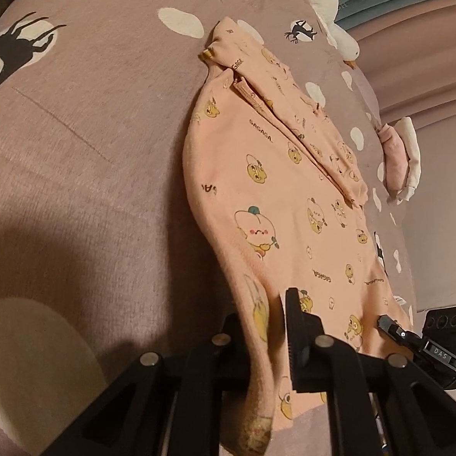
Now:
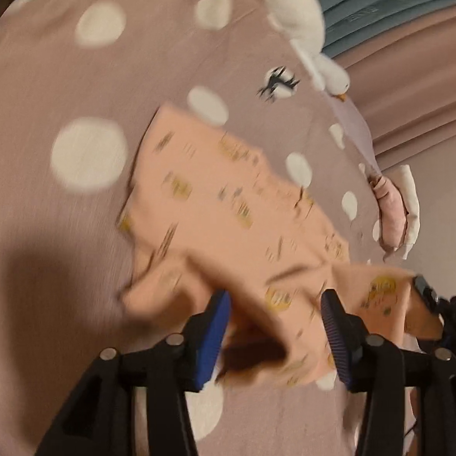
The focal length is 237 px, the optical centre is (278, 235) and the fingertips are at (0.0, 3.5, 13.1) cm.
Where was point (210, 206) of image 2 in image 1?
[258, 72]
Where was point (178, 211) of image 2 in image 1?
[244, 57]
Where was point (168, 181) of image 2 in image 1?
[236, 45]
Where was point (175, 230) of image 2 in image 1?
[241, 63]
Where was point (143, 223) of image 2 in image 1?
[223, 52]
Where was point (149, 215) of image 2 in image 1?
[227, 50]
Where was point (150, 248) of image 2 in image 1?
[223, 66]
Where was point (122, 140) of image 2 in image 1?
[202, 24]
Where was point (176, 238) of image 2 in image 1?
[242, 66]
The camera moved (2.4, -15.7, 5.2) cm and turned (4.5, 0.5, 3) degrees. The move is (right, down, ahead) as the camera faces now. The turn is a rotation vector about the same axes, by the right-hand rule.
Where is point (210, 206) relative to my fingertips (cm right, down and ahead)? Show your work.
Same point in image 1: (258, 72)
Lens distortion: too large to triangulate
Estimated depth ≈ 19.9 cm
Right of the camera ≈ -6.0 cm
Down from the camera ≈ -2.5 cm
Offset = (right, down, depth) − fingertips = (-6.0, -2.5, 19.9) − (0.0, 3.5, 13.1) = (-6.0, -6.0, 6.8) cm
Between the fingers? no
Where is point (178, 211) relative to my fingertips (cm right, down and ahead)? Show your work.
Same point in image 1: (244, 57)
Lens distortion: too large to triangulate
Estimated depth ≈ 16.3 cm
Right of the camera ≈ -7.4 cm
Down from the camera ≈ -1.7 cm
Offset = (right, down, depth) − fingertips = (-7.4, -1.7, 16.3) − (0.0, 3.5, 13.1) = (-7.4, -5.2, 3.2) cm
Between the fingers? no
